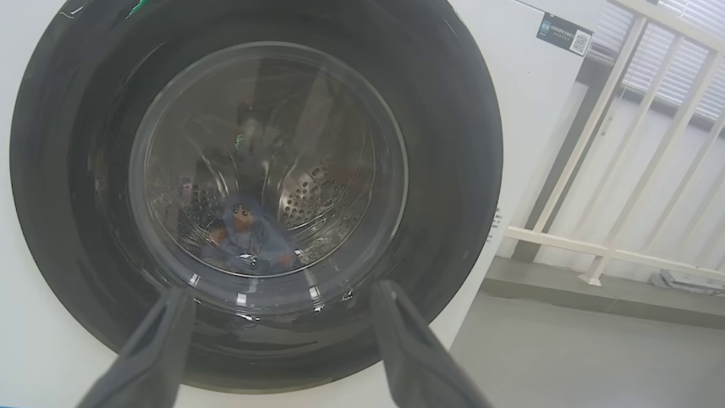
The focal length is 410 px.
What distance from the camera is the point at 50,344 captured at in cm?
40.5

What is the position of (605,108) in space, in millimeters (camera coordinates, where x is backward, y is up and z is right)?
(-1568, 315, 809)

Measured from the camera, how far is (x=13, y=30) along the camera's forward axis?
1.030 ft

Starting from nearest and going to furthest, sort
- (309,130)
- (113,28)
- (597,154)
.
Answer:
(113,28) < (309,130) < (597,154)

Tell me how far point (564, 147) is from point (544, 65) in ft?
4.390

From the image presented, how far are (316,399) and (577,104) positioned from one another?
1485 millimetres

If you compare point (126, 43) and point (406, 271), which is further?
point (406, 271)

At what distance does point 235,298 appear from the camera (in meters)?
0.477

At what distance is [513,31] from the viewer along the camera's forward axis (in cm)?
46.0

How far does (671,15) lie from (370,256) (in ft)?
4.439

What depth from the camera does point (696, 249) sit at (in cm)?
180.6

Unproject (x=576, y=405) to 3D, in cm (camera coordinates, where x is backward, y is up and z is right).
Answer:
(-110.0, -52.2, 54.8)

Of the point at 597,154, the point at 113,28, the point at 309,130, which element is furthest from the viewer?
the point at 597,154

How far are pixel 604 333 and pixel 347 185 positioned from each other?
1.513 m

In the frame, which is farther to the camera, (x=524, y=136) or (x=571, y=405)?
(x=571, y=405)

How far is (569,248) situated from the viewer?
5.788ft

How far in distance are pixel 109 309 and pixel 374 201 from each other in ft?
1.034

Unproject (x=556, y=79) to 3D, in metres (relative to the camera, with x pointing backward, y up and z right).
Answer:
(-0.494, 0.131, 0.204)

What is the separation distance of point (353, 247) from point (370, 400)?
0.792ft

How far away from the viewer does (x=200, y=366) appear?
0.439 m

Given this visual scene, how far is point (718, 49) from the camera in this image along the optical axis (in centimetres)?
144.1

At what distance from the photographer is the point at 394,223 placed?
1.639 ft

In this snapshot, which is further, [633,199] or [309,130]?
[633,199]
